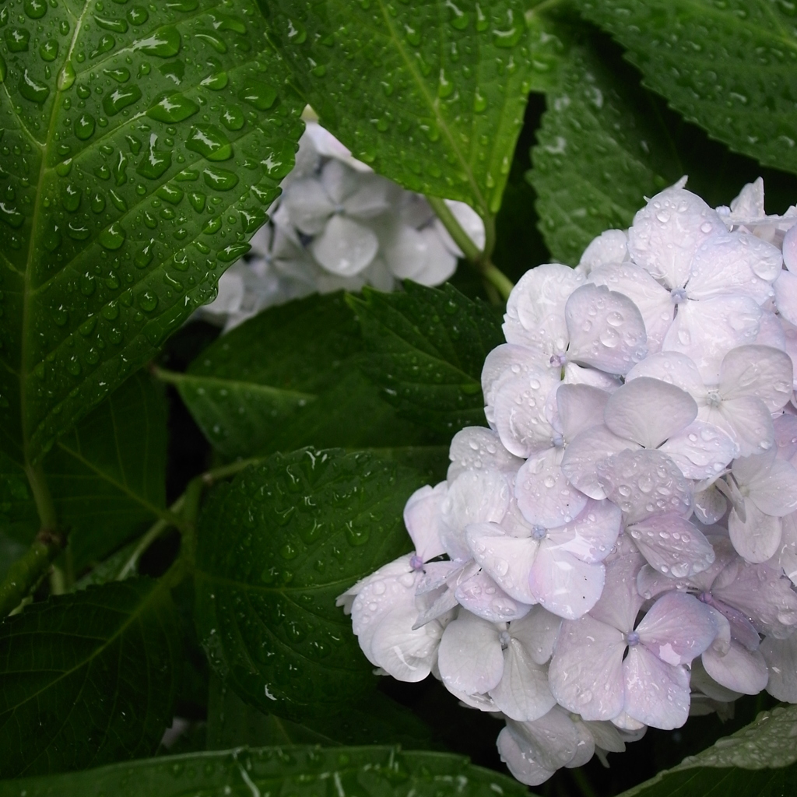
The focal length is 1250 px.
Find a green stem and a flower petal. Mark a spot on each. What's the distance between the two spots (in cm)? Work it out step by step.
Green stem: at (472, 249), depth ≈ 31.5 cm
Flower petal: at (589, 668), depth ≈ 23.3 cm
Offset in the image plane ≈ 8.9 cm
Depth offset = 31.5 − 23.3 = 8.2 cm
Distance = √(offset in the image plane² + depth offset²) = √(8.9² + 8.2²) = 12.1 cm
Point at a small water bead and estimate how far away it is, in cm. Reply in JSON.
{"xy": [173, 108], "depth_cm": 25.1}
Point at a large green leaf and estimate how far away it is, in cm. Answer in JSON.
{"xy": [290, 384], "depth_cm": 35.5}
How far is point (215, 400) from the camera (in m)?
0.353
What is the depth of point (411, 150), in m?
0.289
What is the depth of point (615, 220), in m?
0.313
